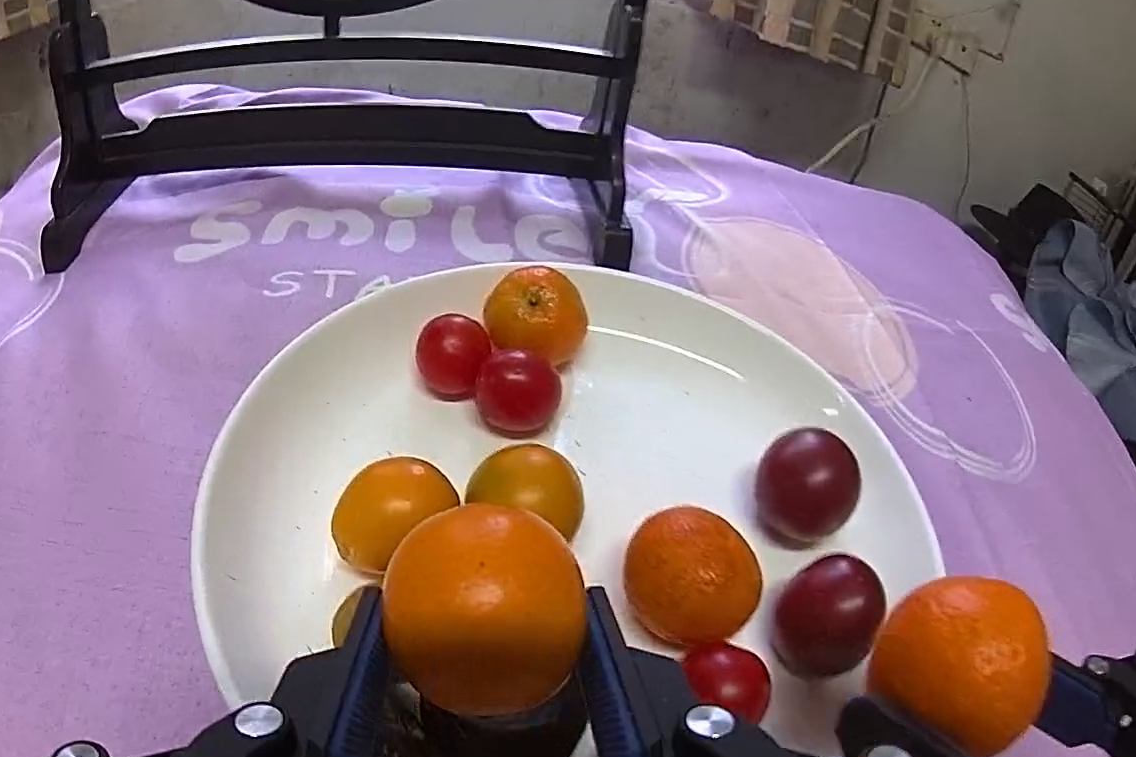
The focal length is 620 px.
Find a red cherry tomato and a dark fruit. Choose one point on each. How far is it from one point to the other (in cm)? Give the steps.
Red cherry tomato: pixel (520, 385), depth ≈ 22.1 cm
Dark fruit: pixel (809, 479), depth ≈ 19.1 cm
Offset across the image ≈ 10.5 cm
Depth offset = 22.1 - 19.1 = 3.0 cm
Distance = √(offset across the image² + depth offset²) = √(10.5² + 3.0²) = 10.9 cm
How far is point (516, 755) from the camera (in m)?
0.138
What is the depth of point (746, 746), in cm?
7.0
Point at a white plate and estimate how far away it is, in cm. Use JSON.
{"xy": [676, 394], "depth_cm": 25.8}
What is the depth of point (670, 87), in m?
0.848
